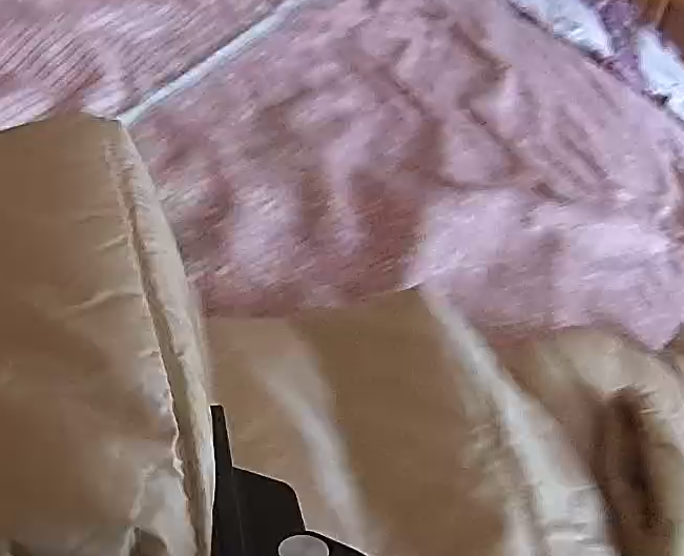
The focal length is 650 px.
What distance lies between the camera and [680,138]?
1.19m

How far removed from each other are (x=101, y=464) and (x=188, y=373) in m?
0.02

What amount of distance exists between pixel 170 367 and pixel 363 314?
0.12m

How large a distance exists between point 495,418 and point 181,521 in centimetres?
13.2

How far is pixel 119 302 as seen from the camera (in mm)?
96

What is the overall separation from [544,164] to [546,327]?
0.29 metres

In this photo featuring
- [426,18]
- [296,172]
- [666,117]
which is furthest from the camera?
[666,117]

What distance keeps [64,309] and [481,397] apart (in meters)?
0.14

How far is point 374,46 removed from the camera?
0.65m

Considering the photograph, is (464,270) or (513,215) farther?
(513,215)

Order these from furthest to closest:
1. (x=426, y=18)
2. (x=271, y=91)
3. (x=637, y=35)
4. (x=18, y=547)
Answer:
1. (x=637, y=35)
2. (x=426, y=18)
3. (x=271, y=91)
4. (x=18, y=547)

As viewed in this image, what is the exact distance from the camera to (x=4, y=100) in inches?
10.77

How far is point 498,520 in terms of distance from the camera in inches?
6.59

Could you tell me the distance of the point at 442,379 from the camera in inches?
7.59

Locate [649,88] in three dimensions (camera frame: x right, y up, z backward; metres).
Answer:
(0.744, 0.421, -1.330)

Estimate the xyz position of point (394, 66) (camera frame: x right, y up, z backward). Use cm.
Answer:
(6.1, 21.3, -63.2)

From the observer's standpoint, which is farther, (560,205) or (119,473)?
(560,205)

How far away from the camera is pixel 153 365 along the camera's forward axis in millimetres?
92

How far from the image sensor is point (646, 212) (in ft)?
2.27

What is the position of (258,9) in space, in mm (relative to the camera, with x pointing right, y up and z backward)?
(-69, 253, -566)

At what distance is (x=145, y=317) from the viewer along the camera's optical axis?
0.10m
